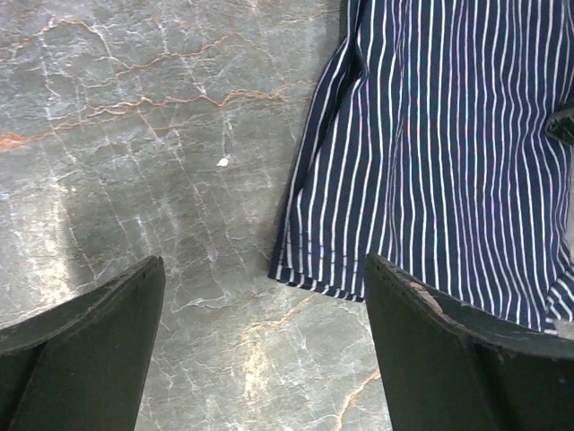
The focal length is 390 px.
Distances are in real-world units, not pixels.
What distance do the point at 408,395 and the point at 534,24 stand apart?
23.9cm

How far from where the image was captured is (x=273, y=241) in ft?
0.613

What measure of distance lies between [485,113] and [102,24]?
7.96 inches

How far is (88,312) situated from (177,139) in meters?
0.097

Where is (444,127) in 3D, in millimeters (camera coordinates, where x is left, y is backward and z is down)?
(-86, -215, -48)

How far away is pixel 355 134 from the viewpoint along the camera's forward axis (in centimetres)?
19.6

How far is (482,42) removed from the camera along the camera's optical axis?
22.4cm

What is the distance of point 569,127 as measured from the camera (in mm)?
227

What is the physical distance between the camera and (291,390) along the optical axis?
19.4 centimetres

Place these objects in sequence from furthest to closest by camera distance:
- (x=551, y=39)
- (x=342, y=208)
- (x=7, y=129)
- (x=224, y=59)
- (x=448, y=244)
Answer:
(x=551, y=39), (x=448, y=244), (x=342, y=208), (x=224, y=59), (x=7, y=129)

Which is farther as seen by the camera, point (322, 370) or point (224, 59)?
point (322, 370)

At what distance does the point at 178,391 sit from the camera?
173 millimetres

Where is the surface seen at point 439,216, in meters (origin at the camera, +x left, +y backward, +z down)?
(-0.083, -0.215, 0.001)

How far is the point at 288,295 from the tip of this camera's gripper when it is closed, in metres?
0.048

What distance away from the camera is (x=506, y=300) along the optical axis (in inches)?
9.12

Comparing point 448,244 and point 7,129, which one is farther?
point 448,244

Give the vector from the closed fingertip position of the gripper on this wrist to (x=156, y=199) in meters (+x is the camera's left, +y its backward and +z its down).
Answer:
(0.047, -0.017, -0.026)

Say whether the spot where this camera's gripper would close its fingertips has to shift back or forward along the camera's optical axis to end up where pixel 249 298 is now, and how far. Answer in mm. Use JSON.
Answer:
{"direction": "forward", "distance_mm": 35}

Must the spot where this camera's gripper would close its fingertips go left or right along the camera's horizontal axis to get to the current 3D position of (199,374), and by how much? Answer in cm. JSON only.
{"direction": "left", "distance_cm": 3.1}

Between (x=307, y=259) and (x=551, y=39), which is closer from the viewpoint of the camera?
(x=307, y=259)

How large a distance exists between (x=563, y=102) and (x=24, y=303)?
0.303 meters

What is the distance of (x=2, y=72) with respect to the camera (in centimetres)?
14.2

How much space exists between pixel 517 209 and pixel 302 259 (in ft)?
0.462

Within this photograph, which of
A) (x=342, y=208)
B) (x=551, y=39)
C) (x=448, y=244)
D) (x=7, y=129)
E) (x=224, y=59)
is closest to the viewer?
(x=7, y=129)

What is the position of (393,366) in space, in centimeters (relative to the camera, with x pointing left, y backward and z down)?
(-3.1, -11.5, 4.5)

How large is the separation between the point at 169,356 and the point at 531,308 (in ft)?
0.696

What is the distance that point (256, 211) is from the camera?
183 mm
